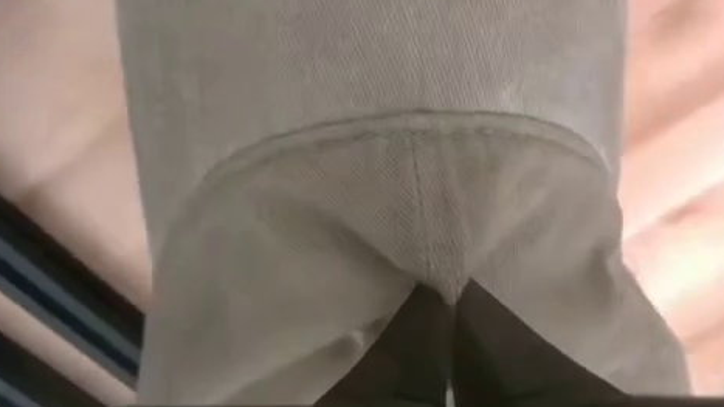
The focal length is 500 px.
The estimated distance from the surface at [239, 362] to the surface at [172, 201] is 1.8 inches.
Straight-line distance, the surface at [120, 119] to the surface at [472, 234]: 6.3 inches.
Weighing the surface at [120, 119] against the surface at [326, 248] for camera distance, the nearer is the surface at [326, 248].
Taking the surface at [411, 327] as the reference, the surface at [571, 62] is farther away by 1.8 inches.
